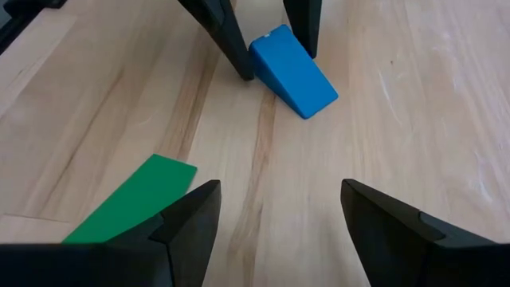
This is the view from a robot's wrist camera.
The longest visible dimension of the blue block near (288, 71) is 5.6 centimeters.
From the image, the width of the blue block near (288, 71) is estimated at 3.1 centimeters.
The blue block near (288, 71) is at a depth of 15.6 centimeters.
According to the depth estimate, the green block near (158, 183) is 13.7 centimeters from the camera.
